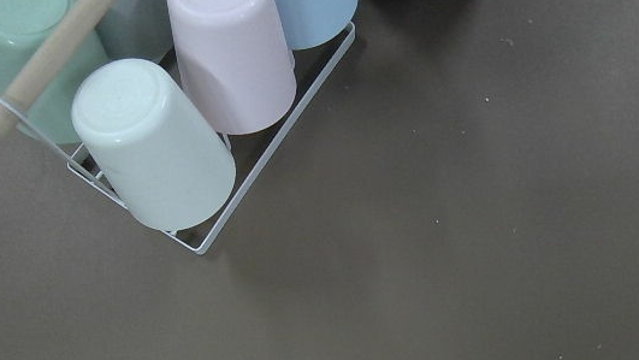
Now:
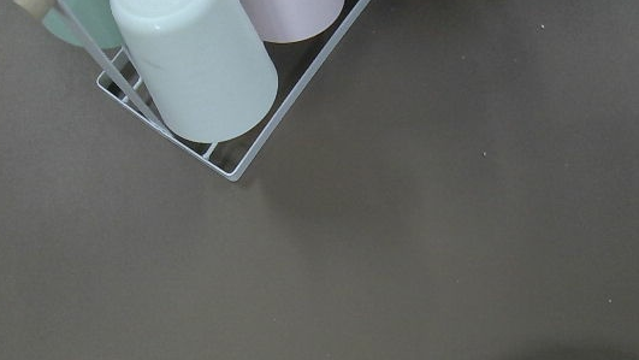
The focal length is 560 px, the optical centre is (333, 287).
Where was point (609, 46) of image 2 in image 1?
[550, 116]
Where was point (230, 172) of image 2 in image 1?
[196, 247]
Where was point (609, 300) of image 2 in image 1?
[560, 357]
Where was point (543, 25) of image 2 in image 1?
[487, 99]
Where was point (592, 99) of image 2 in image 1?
[536, 166]
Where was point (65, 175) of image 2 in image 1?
[38, 253]
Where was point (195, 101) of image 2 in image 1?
[155, 198]
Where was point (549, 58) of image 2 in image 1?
[494, 129]
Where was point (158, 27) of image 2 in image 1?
[116, 140]
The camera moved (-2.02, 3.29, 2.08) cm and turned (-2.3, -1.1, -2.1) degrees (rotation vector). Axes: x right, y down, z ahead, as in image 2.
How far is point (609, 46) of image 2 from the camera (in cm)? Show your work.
In image 1: (550, 116)
Lens distortion: small
Corrected for the turn = (550, 116) rotated by (2.3, 1.1, 2.1) degrees = (572, 98)
Disparity in y = 98 - 46 = 52 px
Pixels from centre = 98 - 287 = -189 px
Depth = (focal length * move down - pixels from centre * move ahead) / disparity = (560 * 3.29 - (-189) * 2.08) / 52 = (1842.4 - (-393.12)) / 52 = 2235.52 / 52 = 43.0 cm
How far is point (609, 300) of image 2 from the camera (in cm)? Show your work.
In image 1: (560, 357)
Lens distortion: small
Corrected for the turn = (560, 357) rotated by (2.3, 1.1, 2.1) degrees = (569, 343)
Disparity in y = 343 - 300 = 43 px
Pixels from centre = 343 - 287 = 56 px
Depth = (focal length * move down - pixels from centre * move ahead) / disparity = (560 * 3.29 - 56 * 2.08) / 43 = (1842.4 - 116.48) / 43 = 1725.92 / 43 = 40.1 cm
